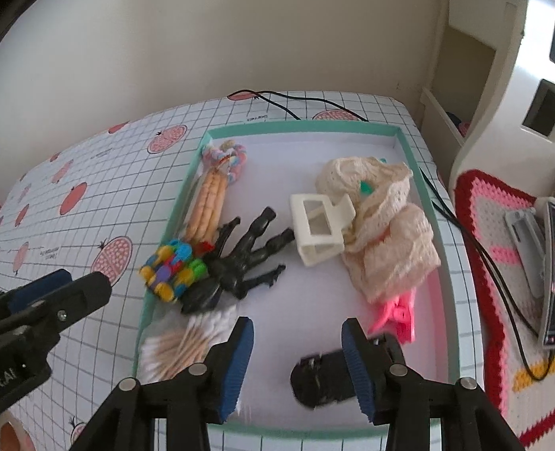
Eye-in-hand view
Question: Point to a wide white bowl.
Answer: I don't see a wide white bowl.

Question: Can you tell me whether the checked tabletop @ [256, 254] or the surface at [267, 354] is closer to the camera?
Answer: I'd need a view that shows the checked tabletop, and this one doesn't.

